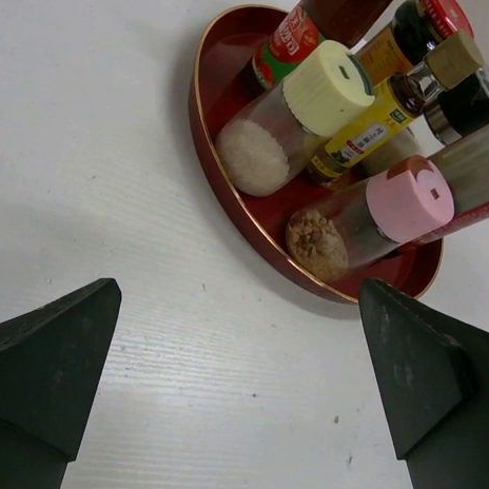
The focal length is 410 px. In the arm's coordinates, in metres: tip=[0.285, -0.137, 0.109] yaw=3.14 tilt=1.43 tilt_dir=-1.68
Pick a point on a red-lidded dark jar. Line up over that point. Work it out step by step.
Red-lidded dark jar: at (432, 17)
Going straight down, the gripper lands at: (130, 347)
Offset right in the image ≈ 0.153 m
Offset up in the image ≈ 0.253 m
Image right, in the arm's axes = (cos(yaw), sin(yaw)) = (cos(3.14), sin(3.14)) = (-1.000, 0.002)
Image up, in the arm's axes = (-sin(yaw), cos(yaw)) = (-0.002, -1.000)
Move = offset right × image right + offset up × image up = 0.153 × (-1.000, 0.002) + 0.253 × (-0.002, -1.000) = (-0.154, -0.253) m
Target = tip + move = (0.285, -0.137) + (-0.154, -0.253) = (0.131, -0.390) m
Length of the move = √((-0.154)² + (-0.253)²) = 0.296 m
Lined up before the move (within 0.02 m)? 0.296 ≥ 0.02, so no
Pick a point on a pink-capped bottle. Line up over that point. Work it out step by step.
Pink-capped bottle: at (348, 230)
Going straight down, the gripper lands at: (130, 347)
Offset right in the image ≈ 0.117 m
Offset up in the image ≈ 0.084 m
Image right, in the arm's axes = (cos(yaw), sin(yaw)) = (cos(3.14), sin(3.14)) = (-1.000, 0.002)
Image up, in the arm's axes = (-sin(yaw), cos(yaw)) = (-0.002, -1.000)
Move = offset right × image right + offset up × image up = 0.117 × (-1.000, 0.002) + 0.084 × (-0.002, -1.000) = (-0.117, -0.084) m
Target = tip + move = (0.285, -0.137) + (-0.117, -0.084) = (0.168, -0.221) m
Length of the move = √((-0.117)² + (-0.084)²) = 0.144 m
Lined up before the move (within 0.02 m)? 0.144 ≥ 0.02, so no
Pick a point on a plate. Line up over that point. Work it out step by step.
Plate: at (238, 31)
Going straight down, the gripper lands at: (130, 347)
Offset right in the image ≈ 0.051 m
Offset up in the image ≈ 0.292 m
Image right, in the arm's axes = (cos(yaw), sin(yaw)) = (cos(3.14), sin(3.14)) = (-1.000, 0.002)
Image up, in the arm's axes = (-sin(yaw), cos(yaw)) = (-0.002, -1.000)
Move = offset right × image right + offset up × image up = 0.051 × (-1.000, 0.002) + 0.292 × (-0.002, -1.000) = (-0.052, -0.292) m
Target = tip + move = (0.285, -0.137) + (-0.052, -0.292) = (0.233, -0.429) m
Length of the move = √((-0.052)² + (-0.292)²) = 0.297 m
Lined up before the move (within 0.02 m)? 0.297 ≥ 0.02, so no
